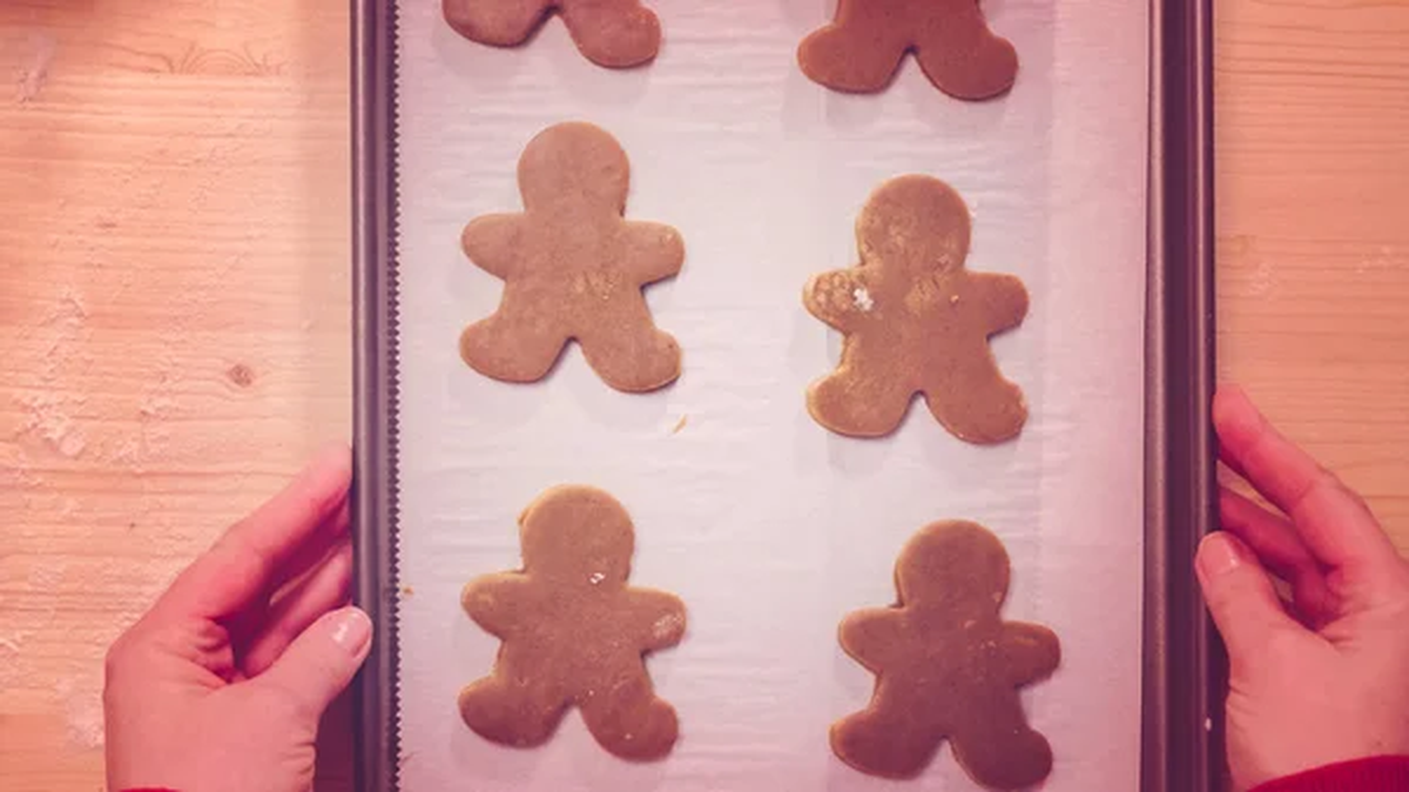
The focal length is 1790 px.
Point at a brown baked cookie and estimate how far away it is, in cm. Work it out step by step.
Pixel: (574, 633)
Edge pixels: (567, 487), (602, 746)
Span in the image = √((602 − 567)² + (746 − 487)²) = 261 px
Actual span ≈ 9.0 cm
Distance from the camera = focal length × actual span ÷ span in the image = 1790 × 9.0 ÷ 261 = 61.7 cm
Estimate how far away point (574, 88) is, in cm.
63.4
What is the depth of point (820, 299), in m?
0.627
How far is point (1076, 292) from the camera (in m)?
0.631
